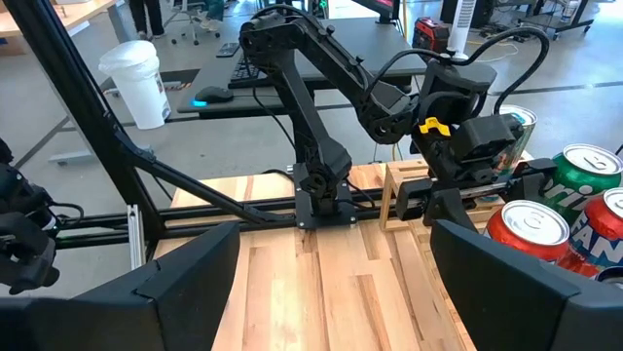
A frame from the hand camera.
Q1. Suppose someone nudged the lid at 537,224 farther from the gripper. In the camera's view, would it shift left or right?
A1. right

Q2. Taking min over x of the image's centre point and the lid, which would be picked, the centre or the object?
A2. the centre

Q3. If someone blew on the red fanta can at 594,253 from the side facing the middle of the photo, which way would it drift in the image, left or right?
A3. right

Q4. Mirror this picture across its vertical midline: is the red fanta can at 594,253 now left or right of centre?
A4. left

